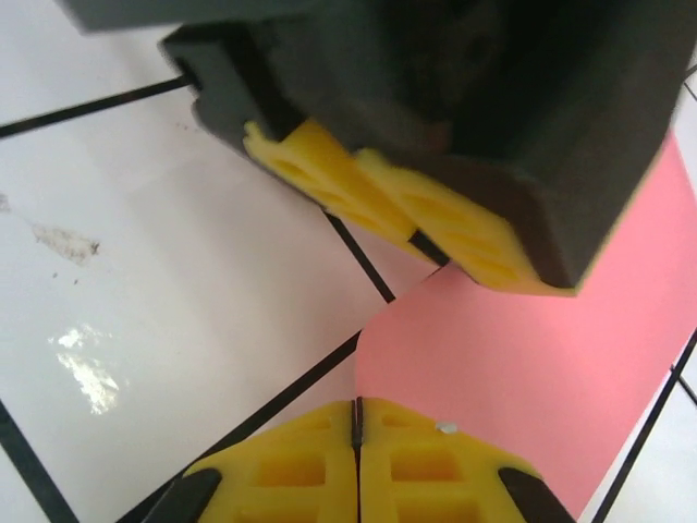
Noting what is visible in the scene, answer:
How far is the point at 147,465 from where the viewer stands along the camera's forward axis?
10.0 centimetres

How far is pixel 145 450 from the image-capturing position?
10.1 centimetres

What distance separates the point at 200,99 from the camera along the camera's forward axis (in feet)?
0.24

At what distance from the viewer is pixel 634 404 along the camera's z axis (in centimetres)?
15.8

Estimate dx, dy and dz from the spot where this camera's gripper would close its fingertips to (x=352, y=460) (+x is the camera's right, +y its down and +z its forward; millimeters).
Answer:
(-1, -5, -28)

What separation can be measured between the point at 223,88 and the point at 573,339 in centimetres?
13.5

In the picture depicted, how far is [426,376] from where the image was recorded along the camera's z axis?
119mm

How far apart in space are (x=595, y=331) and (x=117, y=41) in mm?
186

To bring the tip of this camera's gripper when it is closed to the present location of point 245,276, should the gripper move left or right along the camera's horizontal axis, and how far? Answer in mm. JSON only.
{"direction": "left", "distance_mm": 32}

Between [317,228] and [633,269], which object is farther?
[633,269]

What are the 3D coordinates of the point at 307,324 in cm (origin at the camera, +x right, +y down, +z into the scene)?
(-1.2, 1.7, 12.8)

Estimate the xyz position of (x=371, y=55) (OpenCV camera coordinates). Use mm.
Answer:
(2, -16, 33)

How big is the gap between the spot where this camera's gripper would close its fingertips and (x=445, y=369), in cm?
3.8

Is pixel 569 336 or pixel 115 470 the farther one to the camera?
pixel 569 336

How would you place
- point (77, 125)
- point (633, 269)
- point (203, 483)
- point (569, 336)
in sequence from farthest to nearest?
point (633, 269) → point (569, 336) → point (77, 125) → point (203, 483)

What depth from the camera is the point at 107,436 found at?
0.324 feet

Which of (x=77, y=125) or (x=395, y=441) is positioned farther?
(x=77, y=125)

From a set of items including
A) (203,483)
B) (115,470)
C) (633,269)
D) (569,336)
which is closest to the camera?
(203,483)

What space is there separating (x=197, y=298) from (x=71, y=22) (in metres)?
0.09

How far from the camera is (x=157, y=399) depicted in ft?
0.35

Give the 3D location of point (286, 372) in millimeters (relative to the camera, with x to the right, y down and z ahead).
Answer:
(-17, 30, 121)

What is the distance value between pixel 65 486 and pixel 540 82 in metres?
0.12

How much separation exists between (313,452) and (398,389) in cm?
5.0

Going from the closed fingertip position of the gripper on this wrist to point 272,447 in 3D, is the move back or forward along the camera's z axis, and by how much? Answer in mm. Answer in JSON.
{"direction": "back", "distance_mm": 23}

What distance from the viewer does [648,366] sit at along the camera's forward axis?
0.543 ft

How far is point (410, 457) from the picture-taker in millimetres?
69

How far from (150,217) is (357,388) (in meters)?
0.08
